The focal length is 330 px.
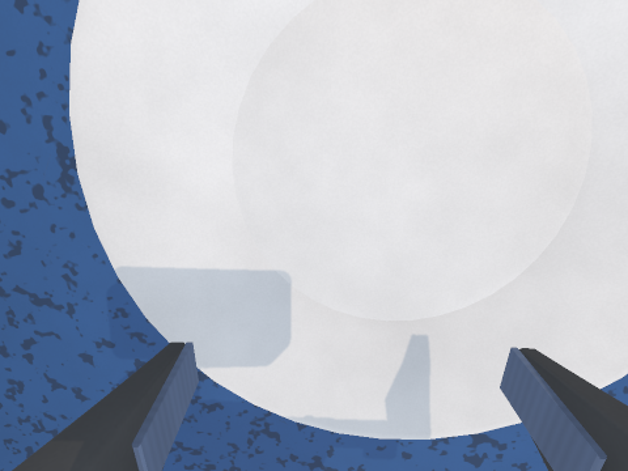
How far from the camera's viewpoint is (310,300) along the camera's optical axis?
0.139 meters

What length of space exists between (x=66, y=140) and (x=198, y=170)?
0.181 ft

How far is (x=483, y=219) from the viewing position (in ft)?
0.407

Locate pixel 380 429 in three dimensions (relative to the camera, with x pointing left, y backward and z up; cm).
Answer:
(-2.8, -13.9, -8.1)

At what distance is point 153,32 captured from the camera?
9.7 cm

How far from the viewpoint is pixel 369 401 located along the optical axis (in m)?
0.140

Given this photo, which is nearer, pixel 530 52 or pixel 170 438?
pixel 170 438

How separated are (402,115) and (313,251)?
59 millimetres

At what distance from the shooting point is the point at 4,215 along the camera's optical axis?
0.446 ft

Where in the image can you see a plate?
(404, 191)

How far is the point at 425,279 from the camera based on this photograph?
133mm

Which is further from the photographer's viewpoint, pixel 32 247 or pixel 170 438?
pixel 32 247

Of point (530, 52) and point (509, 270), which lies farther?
point (509, 270)

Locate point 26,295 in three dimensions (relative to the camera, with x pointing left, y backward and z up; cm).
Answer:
(13.2, -14.9, -2.7)

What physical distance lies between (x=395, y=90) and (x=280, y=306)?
91 mm

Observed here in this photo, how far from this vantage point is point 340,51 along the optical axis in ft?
0.351

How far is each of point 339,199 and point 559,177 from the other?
0.251ft

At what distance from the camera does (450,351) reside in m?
0.138
